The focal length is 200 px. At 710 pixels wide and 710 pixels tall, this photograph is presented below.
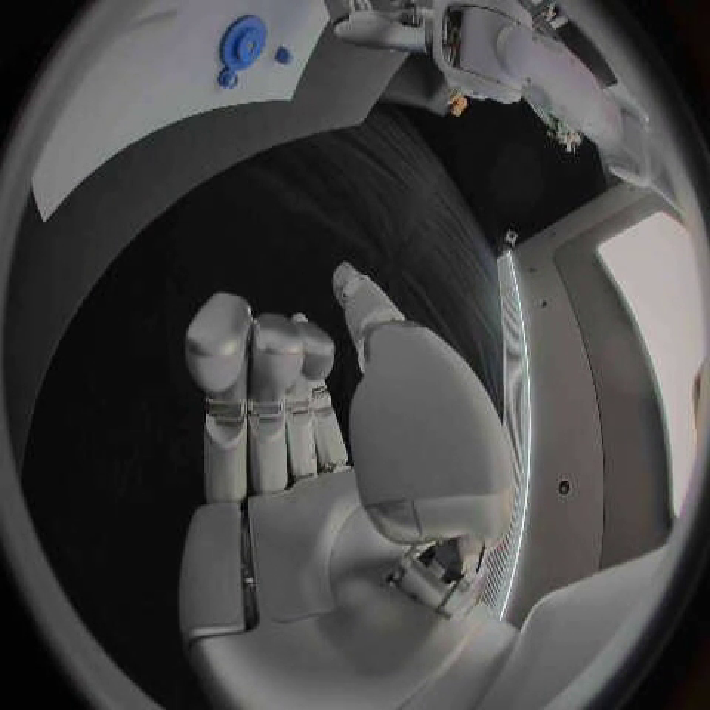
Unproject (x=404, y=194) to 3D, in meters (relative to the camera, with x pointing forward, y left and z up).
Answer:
(1.166, -0.372, 0.870)

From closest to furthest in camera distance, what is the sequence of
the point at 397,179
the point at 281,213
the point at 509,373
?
1. the point at 281,213
2. the point at 397,179
3. the point at 509,373

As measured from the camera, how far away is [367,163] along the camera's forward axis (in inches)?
39.73

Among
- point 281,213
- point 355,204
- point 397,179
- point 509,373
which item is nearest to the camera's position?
point 281,213

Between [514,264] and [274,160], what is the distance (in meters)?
3.292

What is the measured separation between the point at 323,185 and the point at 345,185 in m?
0.142

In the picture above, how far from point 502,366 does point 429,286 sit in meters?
1.234

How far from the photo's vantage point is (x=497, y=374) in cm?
150.3

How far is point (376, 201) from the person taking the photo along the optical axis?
3.155ft

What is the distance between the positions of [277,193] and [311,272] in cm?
29.8

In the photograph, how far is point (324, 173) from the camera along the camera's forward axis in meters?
0.794

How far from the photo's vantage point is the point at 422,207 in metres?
1.265

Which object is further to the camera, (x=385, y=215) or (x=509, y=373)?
(x=509, y=373)

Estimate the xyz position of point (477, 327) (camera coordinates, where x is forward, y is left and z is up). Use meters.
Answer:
(1.381, -0.998, 0.168)

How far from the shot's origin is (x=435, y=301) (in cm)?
108.2

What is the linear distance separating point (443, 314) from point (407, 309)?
337mm

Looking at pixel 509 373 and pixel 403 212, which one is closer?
pixel 403 212

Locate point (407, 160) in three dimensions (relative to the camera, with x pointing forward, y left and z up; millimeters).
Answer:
(1359, -492, 1324)

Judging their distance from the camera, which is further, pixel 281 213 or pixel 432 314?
pixel 432 314

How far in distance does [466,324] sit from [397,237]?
28.39 inches

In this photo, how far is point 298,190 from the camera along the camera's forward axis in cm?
69.1

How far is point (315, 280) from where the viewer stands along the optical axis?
66.2cm

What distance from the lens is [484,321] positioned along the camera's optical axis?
151.0 cm
